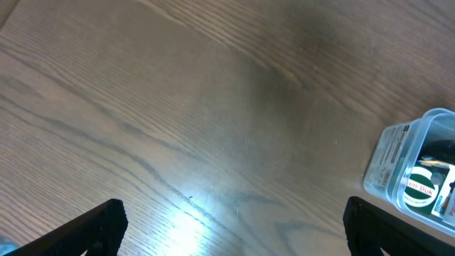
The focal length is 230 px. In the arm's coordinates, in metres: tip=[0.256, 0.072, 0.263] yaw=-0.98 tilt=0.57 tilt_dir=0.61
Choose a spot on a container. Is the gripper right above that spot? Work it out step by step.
Container: pixel (405, 137)
Spot straight below the gripper: (231, 168)
Gap right in the picture ≈ 0.226 m
Gap up in the picture ≈ 0.045 m
Picture right, in the arm's axes = (cos(yaw), sin(yaw)) = (cos(-0.98), sin(-0.98)) = (0.557, -0.830)
Picture up, in the arm's axes = (-sin(yaw), cos(yaw)) = (0.830, 0.557)
Move = gap right × picture right + gap up × picture up = 0.226 × (0.557, -0.830) + 0.045 × (0.830, 0.557) = (0.163, -0.163) m
Target = tip + move = (0.256, 0.072) + (0.163, -0.163) = (0.419, -0.091) m
Distance to move = √(0.163² + (-0.163)²) = 0.231 m
Lined up (within 0.02 m)? 0.231 ≥ 0.02, so no
